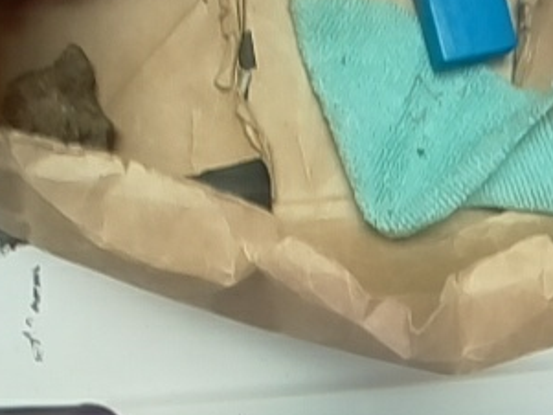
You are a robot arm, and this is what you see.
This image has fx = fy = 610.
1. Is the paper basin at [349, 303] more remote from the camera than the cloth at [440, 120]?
No
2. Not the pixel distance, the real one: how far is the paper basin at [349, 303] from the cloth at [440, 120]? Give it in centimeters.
Somewhere around 13.4 cm.
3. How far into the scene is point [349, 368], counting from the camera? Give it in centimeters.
22.6 cm, roughly.
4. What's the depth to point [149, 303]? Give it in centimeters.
Close to 23.4 cm.
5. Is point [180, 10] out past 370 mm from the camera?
No
